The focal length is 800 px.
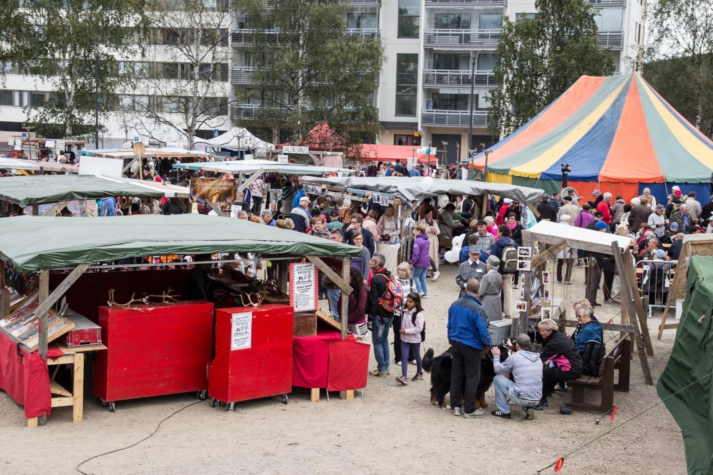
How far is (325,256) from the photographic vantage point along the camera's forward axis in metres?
9.80

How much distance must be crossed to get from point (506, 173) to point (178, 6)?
22.1 metres

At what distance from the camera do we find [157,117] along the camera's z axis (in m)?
39.6

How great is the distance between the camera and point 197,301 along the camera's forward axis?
9586mm

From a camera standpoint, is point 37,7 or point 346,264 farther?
point 37,7

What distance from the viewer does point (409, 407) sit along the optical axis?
9.55 meters

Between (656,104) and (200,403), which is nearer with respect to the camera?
(200,403)

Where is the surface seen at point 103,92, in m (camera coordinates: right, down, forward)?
(-12.69, -7.30, 40.34)

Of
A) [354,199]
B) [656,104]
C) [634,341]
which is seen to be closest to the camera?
[634,341]

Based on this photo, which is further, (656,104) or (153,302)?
(656,104)

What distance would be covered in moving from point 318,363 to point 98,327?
2602mm

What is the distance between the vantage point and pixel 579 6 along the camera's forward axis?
4112cm

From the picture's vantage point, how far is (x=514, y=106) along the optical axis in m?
42.9

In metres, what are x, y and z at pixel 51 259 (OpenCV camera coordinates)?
(-3.05, 0.22, 8.03)

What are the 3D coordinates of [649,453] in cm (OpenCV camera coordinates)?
(297, 218, 813)

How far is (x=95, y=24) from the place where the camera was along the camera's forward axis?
128 ft

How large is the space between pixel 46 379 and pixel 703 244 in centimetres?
852

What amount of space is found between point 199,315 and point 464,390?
325 cm

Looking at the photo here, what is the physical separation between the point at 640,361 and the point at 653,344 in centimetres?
212

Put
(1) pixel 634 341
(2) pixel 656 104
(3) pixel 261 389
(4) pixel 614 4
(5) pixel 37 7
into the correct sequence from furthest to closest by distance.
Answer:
1. (4) pixel 614 4
2. (5) pixel 37 7
3. (2) pixel 656 104
4. (1) pixel 634 341
5. (3) pixel 261 389

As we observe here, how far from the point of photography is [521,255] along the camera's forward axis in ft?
33.0

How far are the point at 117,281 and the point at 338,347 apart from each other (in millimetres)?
3378

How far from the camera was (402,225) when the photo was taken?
693 inches
